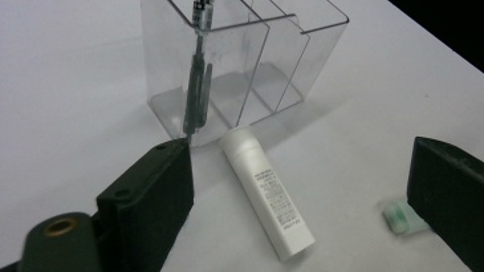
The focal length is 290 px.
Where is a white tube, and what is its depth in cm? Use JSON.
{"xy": [265, 198], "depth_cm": 17.6}
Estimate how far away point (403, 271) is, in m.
0.20
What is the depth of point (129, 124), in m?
0.20
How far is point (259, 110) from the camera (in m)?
0.22
